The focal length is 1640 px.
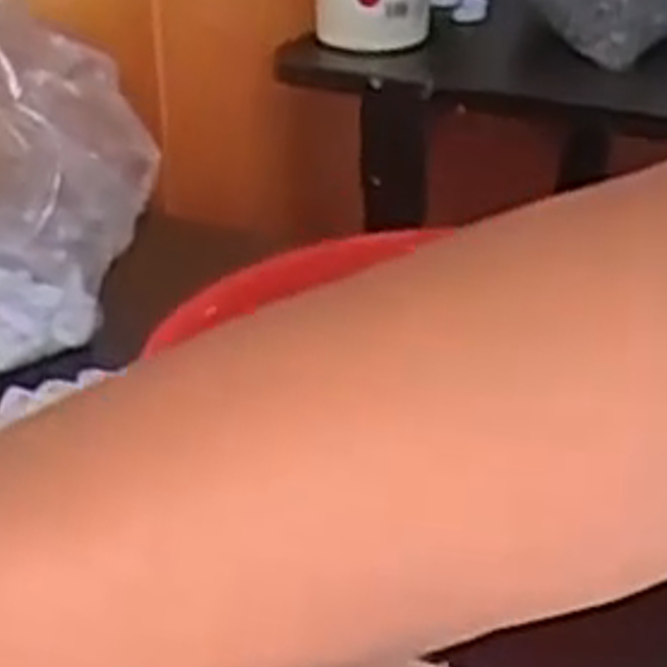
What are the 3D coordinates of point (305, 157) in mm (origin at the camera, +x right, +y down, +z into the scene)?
(-18, -115, 1064)

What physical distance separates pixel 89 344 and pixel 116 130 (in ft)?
0.340

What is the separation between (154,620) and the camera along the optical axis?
310mm

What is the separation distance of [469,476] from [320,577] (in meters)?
0.034

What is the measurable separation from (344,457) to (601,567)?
0.061m

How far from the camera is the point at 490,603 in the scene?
0.327 meters

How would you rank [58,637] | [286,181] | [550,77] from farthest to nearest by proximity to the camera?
1. [286,181]
2. [550,77]
3. [58,637]

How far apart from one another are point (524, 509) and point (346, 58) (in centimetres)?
70.6

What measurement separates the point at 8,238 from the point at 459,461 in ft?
1.228

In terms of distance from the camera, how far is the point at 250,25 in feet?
3.289

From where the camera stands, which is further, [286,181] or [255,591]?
[286,181]

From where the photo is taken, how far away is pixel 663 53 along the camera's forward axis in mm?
1000

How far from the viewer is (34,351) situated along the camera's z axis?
2.059 feet

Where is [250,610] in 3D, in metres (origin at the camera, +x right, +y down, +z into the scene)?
(-0.015, 0.052, 0.316)

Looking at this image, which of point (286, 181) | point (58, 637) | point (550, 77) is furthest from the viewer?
point (286, 181)

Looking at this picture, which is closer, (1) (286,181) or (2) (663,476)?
(2) (663,476)

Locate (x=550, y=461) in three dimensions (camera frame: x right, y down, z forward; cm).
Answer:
(4.2, 2.5, 31.4)

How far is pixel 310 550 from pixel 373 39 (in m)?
0.723

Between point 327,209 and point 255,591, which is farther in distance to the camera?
point 327,209

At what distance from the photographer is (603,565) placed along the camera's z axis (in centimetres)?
33.0

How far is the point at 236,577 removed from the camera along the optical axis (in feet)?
1.023

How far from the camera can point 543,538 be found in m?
0.322

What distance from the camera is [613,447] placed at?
31.4 cm
